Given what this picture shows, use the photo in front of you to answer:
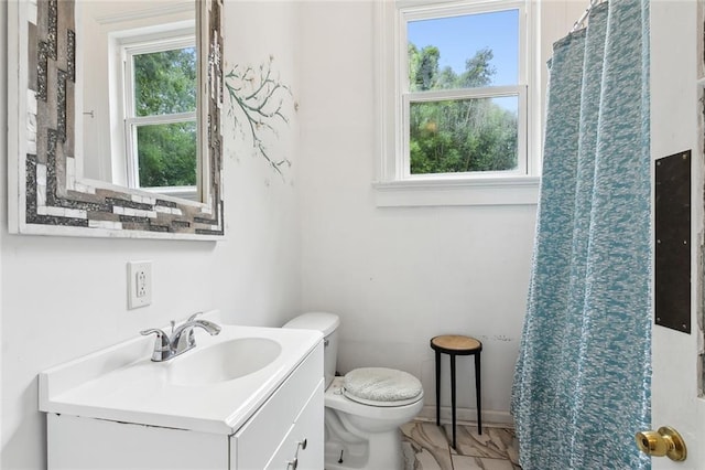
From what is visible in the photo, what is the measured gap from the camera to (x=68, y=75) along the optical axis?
0.72m

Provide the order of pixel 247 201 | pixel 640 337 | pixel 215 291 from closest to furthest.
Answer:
pixel 640 337 < pixel 215 291 < pixel 247 201

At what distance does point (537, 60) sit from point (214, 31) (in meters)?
1.66

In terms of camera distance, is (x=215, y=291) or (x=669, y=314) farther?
(x=215, y=291)

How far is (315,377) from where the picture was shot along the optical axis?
1042 millimetres

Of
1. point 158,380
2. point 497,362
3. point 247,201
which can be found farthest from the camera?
point 497,362

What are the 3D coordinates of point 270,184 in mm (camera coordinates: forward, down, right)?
(1725, -247, -405)

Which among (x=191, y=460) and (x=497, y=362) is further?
(x=497, y=362)

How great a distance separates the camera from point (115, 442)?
625 mm

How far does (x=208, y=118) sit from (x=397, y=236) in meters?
1.21

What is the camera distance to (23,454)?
2.09 ft

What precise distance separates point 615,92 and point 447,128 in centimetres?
108

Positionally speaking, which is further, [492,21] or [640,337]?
[492,21]

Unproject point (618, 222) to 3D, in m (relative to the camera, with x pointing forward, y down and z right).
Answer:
(1.01, -0.04, 0.77)

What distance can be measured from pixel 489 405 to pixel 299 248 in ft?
4.60

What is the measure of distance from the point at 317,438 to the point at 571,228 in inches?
48.1

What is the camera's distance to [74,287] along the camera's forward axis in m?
0.73

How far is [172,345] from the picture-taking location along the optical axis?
902 millimetres

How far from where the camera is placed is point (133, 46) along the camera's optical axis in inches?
35.5

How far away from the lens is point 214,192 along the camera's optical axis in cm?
120

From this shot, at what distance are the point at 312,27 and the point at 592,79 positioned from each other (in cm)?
159

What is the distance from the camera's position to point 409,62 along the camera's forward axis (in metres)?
2.10

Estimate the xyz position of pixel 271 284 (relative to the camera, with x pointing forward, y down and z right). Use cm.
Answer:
(171, 24, -40)
